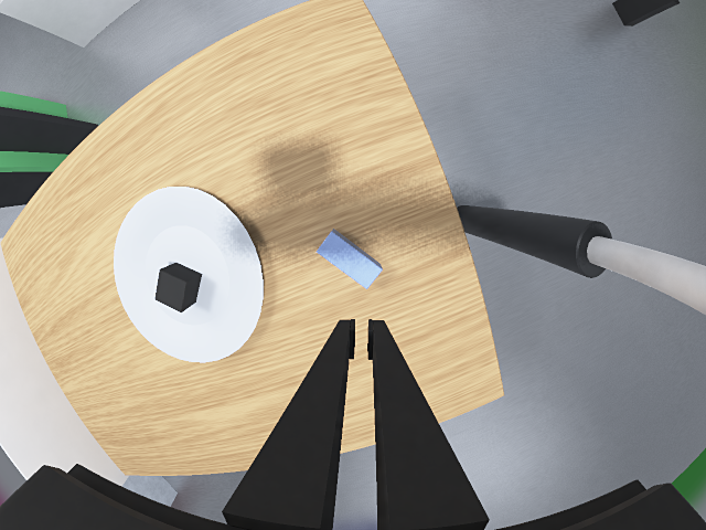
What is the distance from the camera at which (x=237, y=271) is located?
38.8 centimetres

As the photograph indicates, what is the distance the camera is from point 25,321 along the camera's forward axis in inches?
16.65

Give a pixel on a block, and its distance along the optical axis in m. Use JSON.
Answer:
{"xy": [350, 258], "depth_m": 0.358}

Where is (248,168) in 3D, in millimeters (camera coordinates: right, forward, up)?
(-135, 368, 125)

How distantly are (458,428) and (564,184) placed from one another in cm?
112.3

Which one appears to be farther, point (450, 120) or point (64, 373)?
point (450, 120)

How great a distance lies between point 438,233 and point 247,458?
0.520 m

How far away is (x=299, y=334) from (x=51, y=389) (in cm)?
67.9

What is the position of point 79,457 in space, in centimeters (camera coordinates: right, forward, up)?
(-65.9, 42.0, -46.4)

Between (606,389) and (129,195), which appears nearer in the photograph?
(129,195)

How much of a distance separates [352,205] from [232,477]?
5.384 feet

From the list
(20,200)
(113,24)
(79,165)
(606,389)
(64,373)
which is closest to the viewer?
(79,165)

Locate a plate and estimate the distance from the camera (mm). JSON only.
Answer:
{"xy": [198, 247], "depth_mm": 386}

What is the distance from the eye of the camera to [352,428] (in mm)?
454

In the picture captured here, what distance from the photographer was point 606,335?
1100 millimetres

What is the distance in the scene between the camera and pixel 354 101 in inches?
13.77

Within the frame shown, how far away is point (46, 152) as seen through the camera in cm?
74.7

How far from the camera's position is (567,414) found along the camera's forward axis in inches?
47.17

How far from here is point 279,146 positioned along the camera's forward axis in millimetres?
362
